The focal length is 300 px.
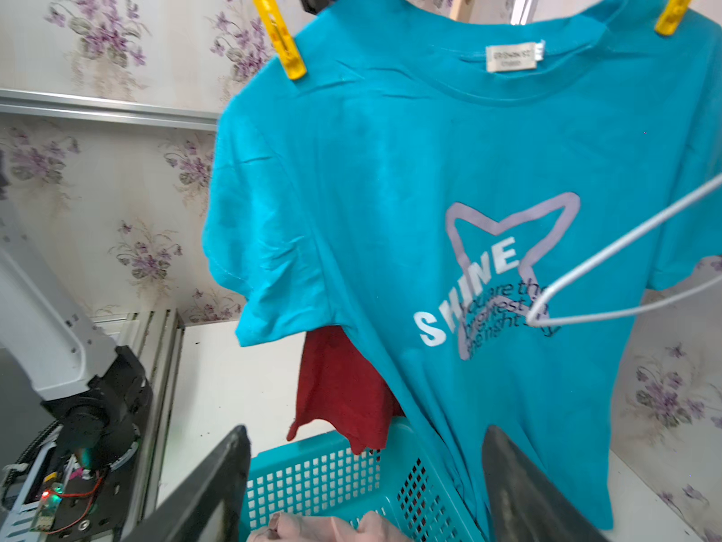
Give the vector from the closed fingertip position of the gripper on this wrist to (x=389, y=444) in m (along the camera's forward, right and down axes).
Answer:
(0.309, 0.037, 0.165)

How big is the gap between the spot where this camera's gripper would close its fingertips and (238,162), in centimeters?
19.1

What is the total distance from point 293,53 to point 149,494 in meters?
0.506

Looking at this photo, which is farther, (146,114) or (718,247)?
(146,114)

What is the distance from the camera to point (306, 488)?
1.212 ft

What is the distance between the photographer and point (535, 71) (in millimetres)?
230

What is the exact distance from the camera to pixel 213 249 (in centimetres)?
23.1

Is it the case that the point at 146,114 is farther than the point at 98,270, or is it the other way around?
the point at 98,270

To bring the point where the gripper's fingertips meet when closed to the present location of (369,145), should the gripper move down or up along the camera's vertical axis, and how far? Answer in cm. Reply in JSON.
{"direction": "up", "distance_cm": 14.1}

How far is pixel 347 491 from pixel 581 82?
478mm

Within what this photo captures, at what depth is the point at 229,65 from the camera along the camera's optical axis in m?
0.530

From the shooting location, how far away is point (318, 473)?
0.371m

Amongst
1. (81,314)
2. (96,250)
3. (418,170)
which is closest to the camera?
(418,170)

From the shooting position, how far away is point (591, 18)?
0.721ft

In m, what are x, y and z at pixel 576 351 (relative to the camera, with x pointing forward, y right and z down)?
(0.352, 0.251, 0.088)

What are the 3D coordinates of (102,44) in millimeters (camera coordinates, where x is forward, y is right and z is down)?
(465, -397, -322)

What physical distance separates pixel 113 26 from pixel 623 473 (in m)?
1.045

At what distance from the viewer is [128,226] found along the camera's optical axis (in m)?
0.590

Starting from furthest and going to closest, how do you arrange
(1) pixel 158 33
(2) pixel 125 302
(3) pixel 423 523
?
(2) pixel 125 302
(1) pixel 158 33
(3) pixel 423 523

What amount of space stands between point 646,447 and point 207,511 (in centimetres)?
72.0

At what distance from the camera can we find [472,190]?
0.259m

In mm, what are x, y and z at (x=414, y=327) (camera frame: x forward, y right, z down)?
(292, 52, 50)

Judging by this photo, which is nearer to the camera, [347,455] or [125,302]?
[347,455]

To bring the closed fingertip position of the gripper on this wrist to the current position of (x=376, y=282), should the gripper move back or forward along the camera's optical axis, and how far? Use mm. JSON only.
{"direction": "forward", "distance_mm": 178}

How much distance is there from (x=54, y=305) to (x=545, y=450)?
0.555 m

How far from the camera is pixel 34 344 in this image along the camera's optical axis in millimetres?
304

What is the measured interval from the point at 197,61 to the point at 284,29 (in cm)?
43.0
